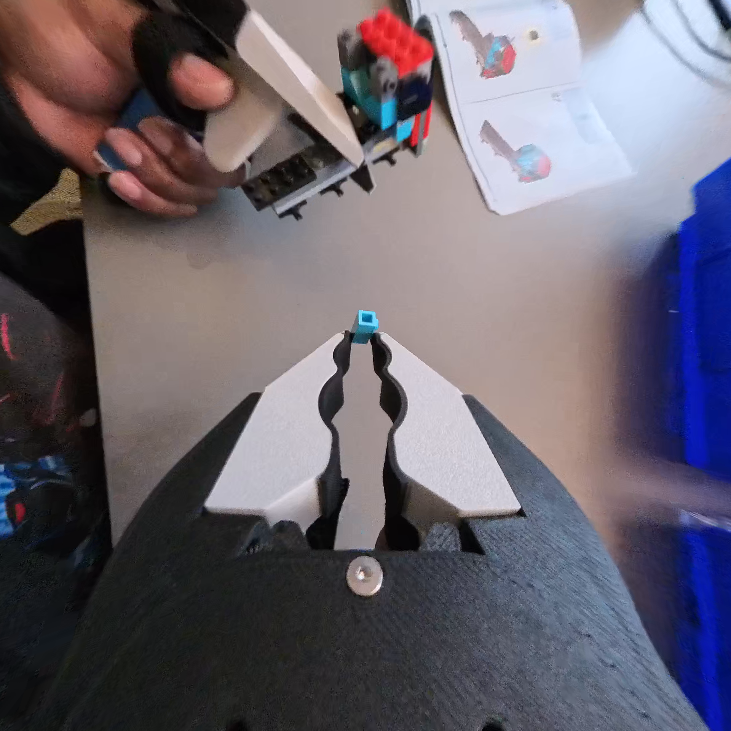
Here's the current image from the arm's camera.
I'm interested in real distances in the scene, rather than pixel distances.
The Euclidean distance from point (378, 106) to point (482, 173) measures 0.154 m.
The Euclidean distance from point (653, 115) to point (559, 18) measures 0.116 m.
The Euclidean distance from point (122, 516) to point (173, 265) measures 0.161 m.
Of the two, point (173, 265) and point (653, 115), the farther is point (653, 115).
Point (588, 289) lies at roughly 0.230 m from the camera.
The distance between the camera and point (378, 106) comes out to 0.127 m.
From the viewpoint of this photo, point (482, 173) is 0.244 m away.
